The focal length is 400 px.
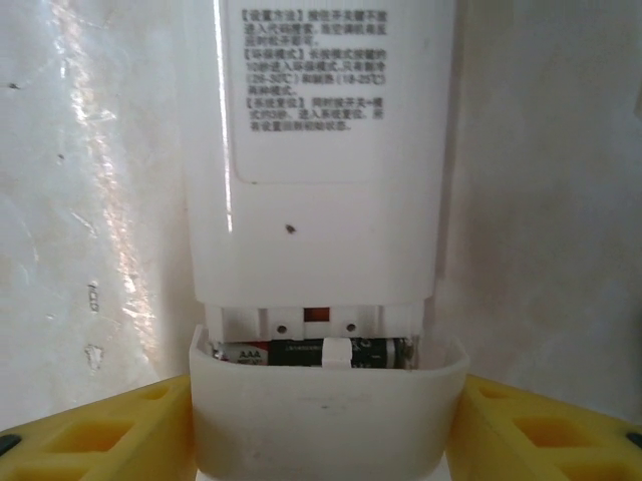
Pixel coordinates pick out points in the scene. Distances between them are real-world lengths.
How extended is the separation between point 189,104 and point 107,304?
0.06 metres

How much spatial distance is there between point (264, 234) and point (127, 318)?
0.05m

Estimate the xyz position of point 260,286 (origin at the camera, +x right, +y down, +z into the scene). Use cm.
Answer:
(-1.3, 0.9, 8.2)

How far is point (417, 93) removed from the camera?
7.4cm

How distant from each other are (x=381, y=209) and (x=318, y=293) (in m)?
0.02

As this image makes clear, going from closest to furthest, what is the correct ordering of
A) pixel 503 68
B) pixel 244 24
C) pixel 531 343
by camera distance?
1. pixel 244 24
2. pixel 503 68
3. pixel 531 343

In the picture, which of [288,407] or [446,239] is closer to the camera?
[288,407]

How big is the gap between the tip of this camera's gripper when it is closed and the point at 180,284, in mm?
44

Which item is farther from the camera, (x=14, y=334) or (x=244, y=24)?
(x=14, y=334)

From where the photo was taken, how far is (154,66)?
0.279ft

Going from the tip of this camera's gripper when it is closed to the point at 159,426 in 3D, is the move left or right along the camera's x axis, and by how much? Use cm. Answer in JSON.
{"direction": "left", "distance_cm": 2.9}

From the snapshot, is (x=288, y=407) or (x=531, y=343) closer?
(x=288, y=407)

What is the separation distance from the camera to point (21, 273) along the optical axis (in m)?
0.10

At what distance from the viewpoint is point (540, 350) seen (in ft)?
0.37

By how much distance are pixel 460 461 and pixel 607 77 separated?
0.09 meters

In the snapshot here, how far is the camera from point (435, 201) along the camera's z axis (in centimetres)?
8.0

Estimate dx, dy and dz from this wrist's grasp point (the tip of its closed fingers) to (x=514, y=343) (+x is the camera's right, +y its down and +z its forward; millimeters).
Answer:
(54, -7, 18)

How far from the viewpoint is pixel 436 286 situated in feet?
0.34

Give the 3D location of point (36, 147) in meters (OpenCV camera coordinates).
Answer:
(-0.064, -0.022, 0.088)

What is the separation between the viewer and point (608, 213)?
103 mm

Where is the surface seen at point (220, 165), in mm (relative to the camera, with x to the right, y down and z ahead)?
(-19, -15, 75)

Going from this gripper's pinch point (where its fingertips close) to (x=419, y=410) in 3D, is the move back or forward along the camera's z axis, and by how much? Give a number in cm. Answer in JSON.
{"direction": "back", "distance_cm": 1.7}

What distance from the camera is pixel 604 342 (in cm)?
11.3

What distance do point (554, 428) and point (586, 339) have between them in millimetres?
54

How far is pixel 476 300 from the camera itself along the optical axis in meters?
0.11

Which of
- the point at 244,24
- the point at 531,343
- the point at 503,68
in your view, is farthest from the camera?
the point at 531,343

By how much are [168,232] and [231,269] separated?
2.5 cm
